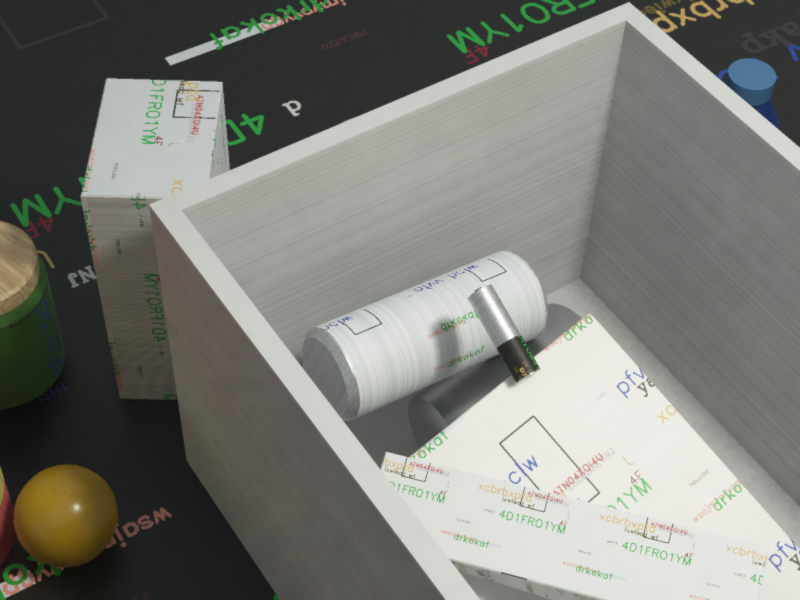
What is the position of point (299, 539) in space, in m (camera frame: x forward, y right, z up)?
(0.741, -0.050, -0.119)

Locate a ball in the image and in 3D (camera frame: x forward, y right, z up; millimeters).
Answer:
[65, 515], at (803, -181, -116)

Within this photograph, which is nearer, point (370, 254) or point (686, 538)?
point (686, 538)

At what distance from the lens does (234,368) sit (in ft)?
2.339

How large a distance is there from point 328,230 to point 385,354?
77 mm

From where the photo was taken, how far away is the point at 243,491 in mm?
800

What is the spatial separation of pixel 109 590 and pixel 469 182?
12.05 inches

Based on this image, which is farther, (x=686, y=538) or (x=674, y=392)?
(x=674, y=392)

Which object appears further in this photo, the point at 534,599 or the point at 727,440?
the point at 727,440

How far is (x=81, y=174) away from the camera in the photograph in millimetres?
1045

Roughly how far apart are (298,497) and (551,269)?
31.1 centimetres

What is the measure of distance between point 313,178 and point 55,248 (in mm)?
303

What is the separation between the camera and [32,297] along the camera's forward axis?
2.830 ft

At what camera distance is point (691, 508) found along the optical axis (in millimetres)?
739

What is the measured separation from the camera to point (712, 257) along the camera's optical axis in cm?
84.7

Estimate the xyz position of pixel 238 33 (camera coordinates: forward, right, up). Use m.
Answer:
(1.149, -0.125, 0.206)

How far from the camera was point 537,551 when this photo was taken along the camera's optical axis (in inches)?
27.39

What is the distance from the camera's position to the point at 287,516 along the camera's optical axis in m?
0.742
